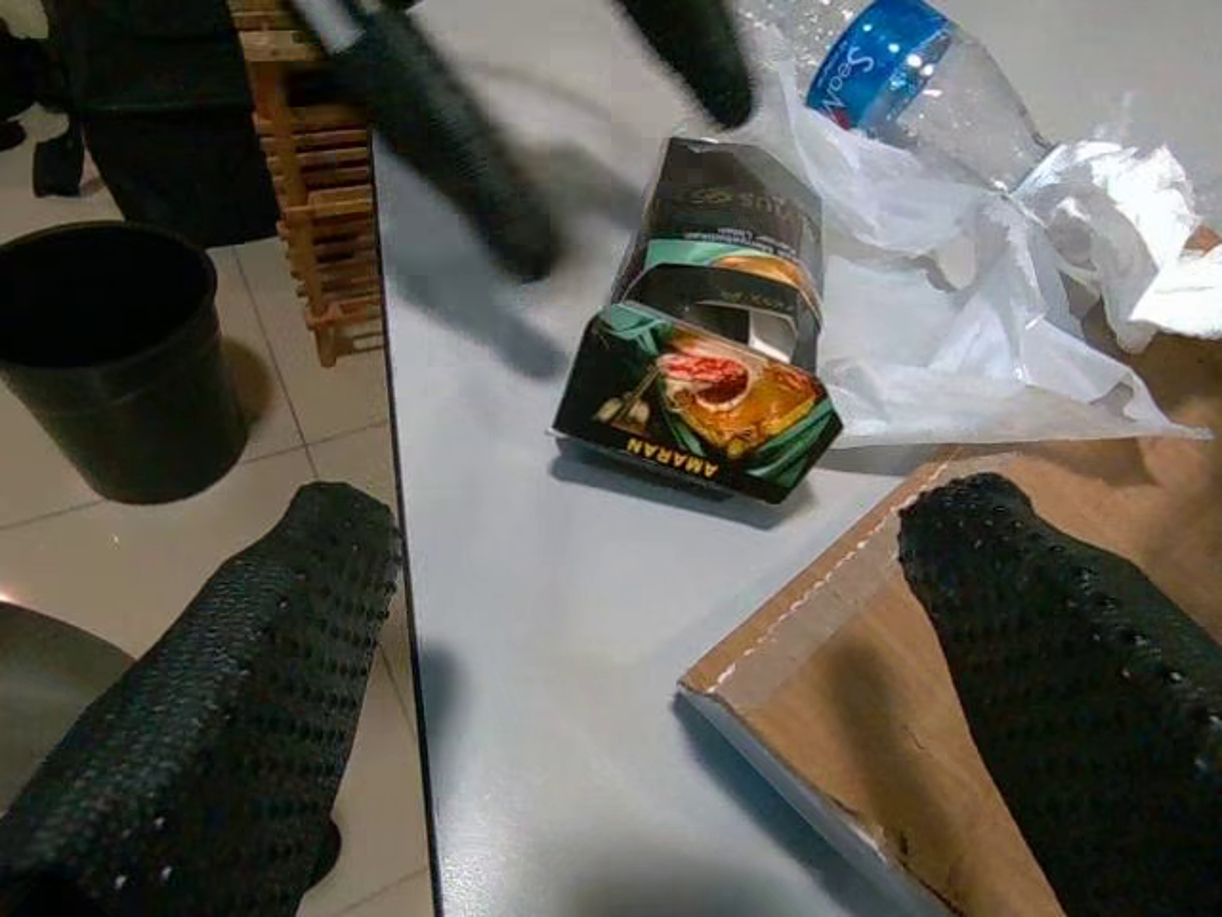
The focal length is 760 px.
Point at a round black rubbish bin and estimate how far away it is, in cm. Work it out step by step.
Position in the image: (142, 419)
Opposite edges: (88, 225), (142, 502)
Apparent size = √((142 - 88)² + (502 - 225)²) = 282 px
Physical size ≈ 31.4 cm
Distance = focal length × physical size / apparent size = 760 × 31.4 / 282 = 84.6 cm
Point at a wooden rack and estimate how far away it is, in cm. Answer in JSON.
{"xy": [312, 134], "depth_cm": 81.7}
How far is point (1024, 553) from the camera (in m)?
0.077
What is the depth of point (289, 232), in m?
0.902
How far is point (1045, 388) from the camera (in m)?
0.164
